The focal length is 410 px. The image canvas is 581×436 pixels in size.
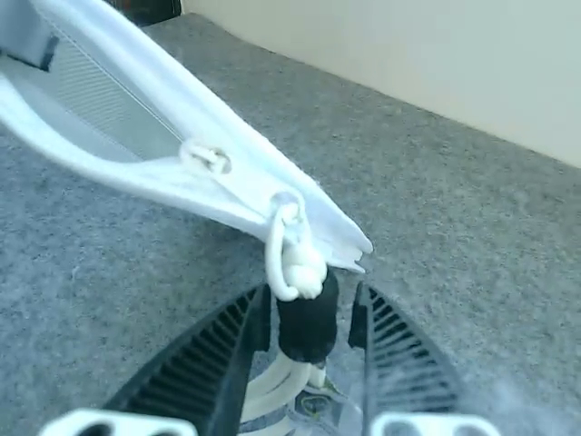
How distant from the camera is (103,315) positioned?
0.822 feet

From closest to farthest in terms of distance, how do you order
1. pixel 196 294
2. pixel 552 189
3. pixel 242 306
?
pixel 242 306 → pixel 196 294 → pixel 552 189

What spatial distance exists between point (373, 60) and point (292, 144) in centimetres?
19.0

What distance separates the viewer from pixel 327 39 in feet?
1.783

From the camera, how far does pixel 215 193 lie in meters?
0.127

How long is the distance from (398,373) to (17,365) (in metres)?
0.228

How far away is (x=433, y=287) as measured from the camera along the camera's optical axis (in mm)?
284

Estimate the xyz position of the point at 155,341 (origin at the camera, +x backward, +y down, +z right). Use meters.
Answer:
(-0.241, 0.072, -0.086)

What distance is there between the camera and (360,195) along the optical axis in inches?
14.02

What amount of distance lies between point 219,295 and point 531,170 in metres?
0.329

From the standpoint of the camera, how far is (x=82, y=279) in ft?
0.883

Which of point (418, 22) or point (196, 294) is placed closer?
point (196, 294)

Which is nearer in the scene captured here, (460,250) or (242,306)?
(242,306)

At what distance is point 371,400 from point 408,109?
0.452 metres

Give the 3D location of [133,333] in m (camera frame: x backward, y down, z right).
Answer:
(-0.243, 0.068, -0.099)

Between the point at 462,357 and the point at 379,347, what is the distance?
0.574ft

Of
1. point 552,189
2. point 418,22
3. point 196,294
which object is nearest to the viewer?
point 196,294

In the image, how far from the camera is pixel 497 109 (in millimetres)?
447

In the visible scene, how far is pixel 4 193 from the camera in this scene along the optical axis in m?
0.325

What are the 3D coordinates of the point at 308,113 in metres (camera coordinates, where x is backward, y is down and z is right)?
(-0.464, -0.119, 0.007)

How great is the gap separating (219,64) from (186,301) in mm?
388

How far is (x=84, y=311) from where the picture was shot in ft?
0.826

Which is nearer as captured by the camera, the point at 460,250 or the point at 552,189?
the point at 460,250
